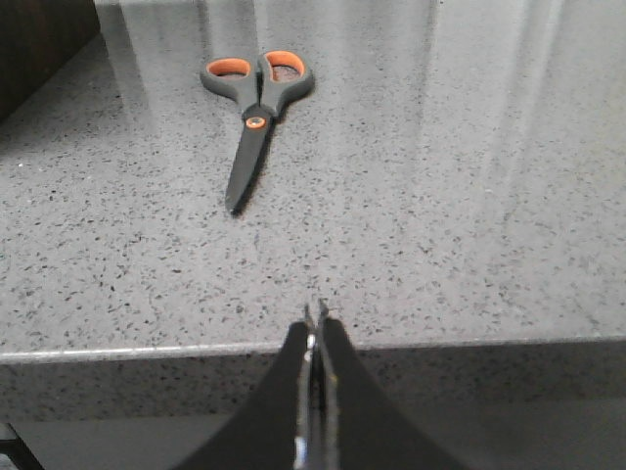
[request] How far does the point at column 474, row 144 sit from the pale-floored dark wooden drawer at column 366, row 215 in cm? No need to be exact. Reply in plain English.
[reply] I can't find the pale-floored dark wooden drawer in this picture.
